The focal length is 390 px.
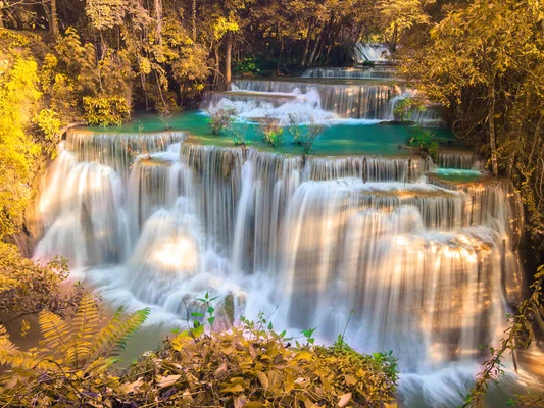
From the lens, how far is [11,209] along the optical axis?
10.1 meters

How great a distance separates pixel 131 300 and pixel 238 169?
3969mm

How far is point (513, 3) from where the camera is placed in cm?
520

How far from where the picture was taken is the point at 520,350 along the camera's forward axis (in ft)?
24.2

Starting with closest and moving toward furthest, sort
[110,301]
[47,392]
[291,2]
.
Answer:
[47,392], [110,301], [291,2]

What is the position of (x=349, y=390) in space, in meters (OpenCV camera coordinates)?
(0.57, 1.37, 2.88)

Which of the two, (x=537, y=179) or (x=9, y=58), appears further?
(x=9, y=58)

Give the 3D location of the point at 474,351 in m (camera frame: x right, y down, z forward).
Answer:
(3.82, 2.78, 7.31)

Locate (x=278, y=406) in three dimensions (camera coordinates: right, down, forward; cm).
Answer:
(3, 95, 185)

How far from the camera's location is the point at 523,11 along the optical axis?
17.7 feet

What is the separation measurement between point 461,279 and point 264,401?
20.8 feet

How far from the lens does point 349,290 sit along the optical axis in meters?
8.00

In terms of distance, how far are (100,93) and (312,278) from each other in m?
9.45

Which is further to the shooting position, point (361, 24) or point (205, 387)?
point (361, 24)

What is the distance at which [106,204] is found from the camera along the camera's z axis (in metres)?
11.0

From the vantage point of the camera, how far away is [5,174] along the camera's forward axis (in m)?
9.91

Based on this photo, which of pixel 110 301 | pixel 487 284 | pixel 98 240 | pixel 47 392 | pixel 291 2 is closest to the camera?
pixel 47 392

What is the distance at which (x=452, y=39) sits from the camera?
21.9 ft

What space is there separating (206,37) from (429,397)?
48.5 feet

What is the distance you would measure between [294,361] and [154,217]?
890cm

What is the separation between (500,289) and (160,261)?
24.7ft

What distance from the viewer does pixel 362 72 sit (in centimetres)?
1825
